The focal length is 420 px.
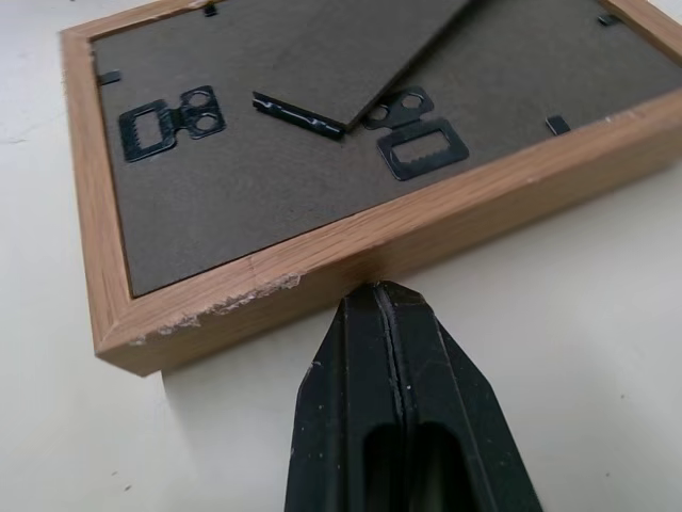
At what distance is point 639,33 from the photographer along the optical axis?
0.120 meters

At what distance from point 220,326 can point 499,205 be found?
68 mm

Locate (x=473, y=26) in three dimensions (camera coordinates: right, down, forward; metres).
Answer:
(0.042, -0.070, 0.128)

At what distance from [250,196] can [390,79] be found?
52 millimetres

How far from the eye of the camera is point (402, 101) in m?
0.114

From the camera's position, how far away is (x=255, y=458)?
0.094m

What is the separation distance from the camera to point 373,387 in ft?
0.204

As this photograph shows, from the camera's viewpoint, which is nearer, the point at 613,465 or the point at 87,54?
the point at 613,465

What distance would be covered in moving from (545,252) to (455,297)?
28 millimetres

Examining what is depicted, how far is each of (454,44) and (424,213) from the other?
0.215 ft

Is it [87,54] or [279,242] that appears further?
[87,54]

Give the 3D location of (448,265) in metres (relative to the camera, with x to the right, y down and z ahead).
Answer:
(0.031, 0.003, 0.116)

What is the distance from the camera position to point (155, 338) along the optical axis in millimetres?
84

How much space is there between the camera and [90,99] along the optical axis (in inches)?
4.90

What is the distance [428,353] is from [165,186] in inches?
2.95

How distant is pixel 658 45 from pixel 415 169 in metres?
0.083

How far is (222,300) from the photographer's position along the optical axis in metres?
0.085

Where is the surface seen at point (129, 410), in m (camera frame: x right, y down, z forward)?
(-0.050, 0.038, 0.102)

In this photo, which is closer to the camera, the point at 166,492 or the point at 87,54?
the point at 166,492

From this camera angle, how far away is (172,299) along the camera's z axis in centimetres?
8.5

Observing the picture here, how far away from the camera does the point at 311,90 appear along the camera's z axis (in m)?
0.115
